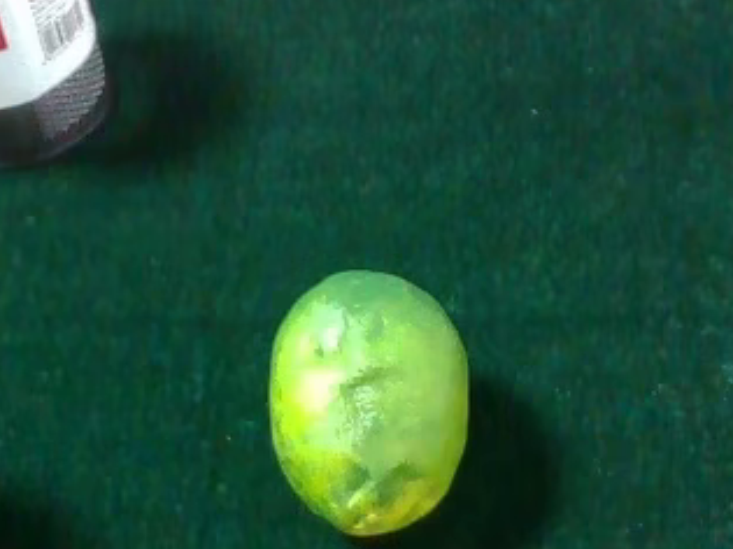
Q1. Is the spot at [368, 401] farther from the camera than pixel [343, 245]? Format: JSON
A1. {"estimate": false}

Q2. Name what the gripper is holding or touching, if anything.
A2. Nothing that can be seen

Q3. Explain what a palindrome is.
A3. A palindrome is a word or phrase that reads the same forwards and backwards, such as "level".

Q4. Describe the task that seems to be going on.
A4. The camera seems to be positioned above a rounded green object, perhaps to pick it up.

Q5. what is distance of pixel [68, 170] to the camera
In m, please. Format: JSON
A5. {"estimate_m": 0.551}

Q6. Which one is more distant from the lens: pixel [103, 168] or pixel [308, 296]? Format: JSON
A6. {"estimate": "pixel [103, 168]"}

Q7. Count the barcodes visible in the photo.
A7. One

